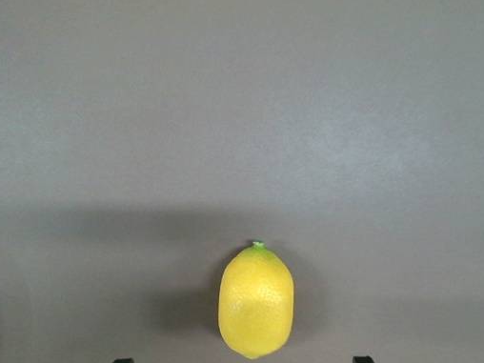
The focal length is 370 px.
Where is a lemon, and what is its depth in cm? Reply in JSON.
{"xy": [257, 286], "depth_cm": 26.5}
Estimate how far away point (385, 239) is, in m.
0.316
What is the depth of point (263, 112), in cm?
30.3
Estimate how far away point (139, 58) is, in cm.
29.8
